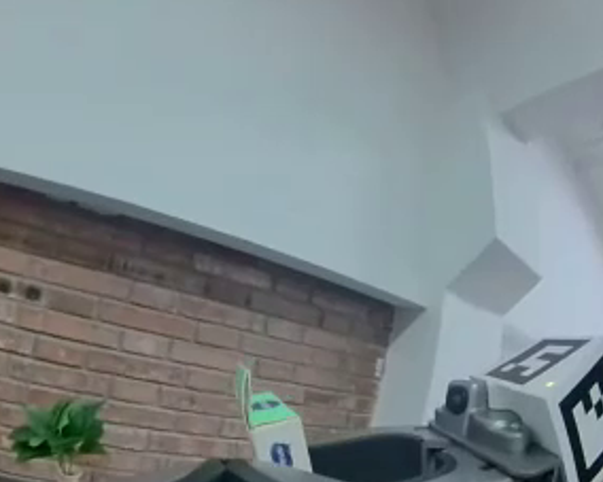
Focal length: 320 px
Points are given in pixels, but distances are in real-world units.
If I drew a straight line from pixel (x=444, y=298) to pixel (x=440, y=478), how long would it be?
Around 946 mm.
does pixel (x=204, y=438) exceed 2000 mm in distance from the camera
Nope.
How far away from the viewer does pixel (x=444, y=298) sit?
Around 1001 mm.
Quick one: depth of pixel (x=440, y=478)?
Around 135 mm.
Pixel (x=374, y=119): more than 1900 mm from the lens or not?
Nope.
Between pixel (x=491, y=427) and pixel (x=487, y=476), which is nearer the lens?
Pixel (x=487, y=476).
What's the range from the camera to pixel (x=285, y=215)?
Around 792 mm.
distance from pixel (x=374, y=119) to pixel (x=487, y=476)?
Around 1061 mm.
